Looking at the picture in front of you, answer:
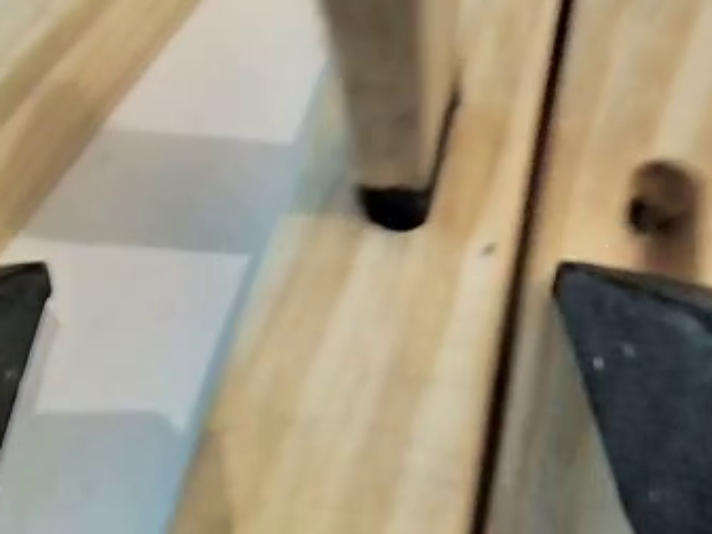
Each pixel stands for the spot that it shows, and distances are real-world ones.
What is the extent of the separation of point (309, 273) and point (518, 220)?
3.8 cm

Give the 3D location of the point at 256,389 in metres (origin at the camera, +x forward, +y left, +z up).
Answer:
(0.087, 0.014, -0.017)

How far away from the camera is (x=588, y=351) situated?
0.291 ft

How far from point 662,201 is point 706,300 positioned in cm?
4.1

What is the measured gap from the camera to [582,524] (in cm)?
9.1

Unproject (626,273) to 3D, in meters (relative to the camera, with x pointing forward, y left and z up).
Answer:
(0.091, -0.036, -0.001)

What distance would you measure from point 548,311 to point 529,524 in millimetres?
30

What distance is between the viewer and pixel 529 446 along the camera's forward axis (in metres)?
0.092

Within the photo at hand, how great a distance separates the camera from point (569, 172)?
0.112 m

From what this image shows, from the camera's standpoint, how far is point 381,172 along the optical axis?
0.292 ft

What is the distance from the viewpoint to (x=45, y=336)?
0.365 ft

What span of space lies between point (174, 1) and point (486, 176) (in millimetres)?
82

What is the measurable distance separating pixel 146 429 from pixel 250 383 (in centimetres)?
2.9

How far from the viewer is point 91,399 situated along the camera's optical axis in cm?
10.6

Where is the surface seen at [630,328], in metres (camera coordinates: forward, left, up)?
(0.082, -0.033, -0.007)

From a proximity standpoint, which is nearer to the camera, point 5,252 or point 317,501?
point 317,501

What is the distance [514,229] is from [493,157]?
1.4 cm

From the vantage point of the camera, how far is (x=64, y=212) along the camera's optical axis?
4.86 inches

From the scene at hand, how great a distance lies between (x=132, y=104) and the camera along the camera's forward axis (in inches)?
5.38

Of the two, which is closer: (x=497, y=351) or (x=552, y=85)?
(x=497, y=351)

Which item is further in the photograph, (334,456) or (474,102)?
(474,102)
